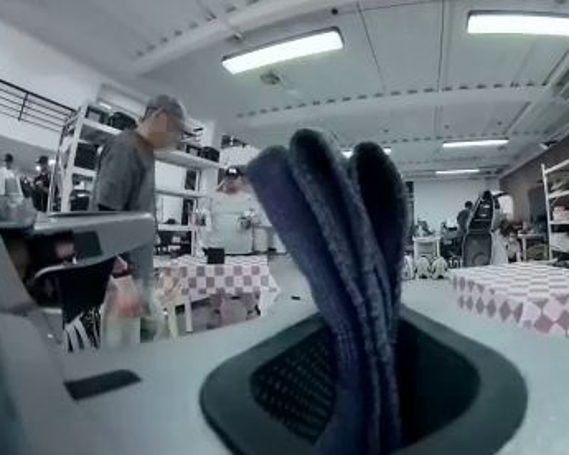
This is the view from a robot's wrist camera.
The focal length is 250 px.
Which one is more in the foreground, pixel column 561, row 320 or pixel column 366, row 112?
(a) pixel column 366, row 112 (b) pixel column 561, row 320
(b)

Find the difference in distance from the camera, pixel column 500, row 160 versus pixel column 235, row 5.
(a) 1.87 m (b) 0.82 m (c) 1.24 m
(a)

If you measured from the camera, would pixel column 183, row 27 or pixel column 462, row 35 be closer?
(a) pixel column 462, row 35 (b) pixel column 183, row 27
(a)

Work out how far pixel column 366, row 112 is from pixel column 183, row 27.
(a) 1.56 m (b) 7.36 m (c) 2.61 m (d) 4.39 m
(c)

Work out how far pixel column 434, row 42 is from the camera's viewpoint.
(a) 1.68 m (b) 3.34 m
(a)

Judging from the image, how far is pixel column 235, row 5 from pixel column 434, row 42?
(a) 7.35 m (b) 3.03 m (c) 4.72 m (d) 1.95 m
(d)

